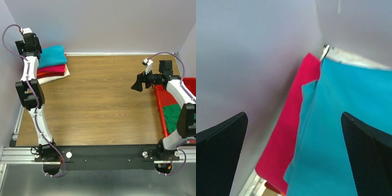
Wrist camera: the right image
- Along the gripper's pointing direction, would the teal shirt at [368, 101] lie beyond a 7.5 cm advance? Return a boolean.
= False
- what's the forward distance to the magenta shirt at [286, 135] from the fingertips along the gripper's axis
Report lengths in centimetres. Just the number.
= 2.1
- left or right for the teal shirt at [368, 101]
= right
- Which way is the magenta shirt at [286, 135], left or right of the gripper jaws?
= left
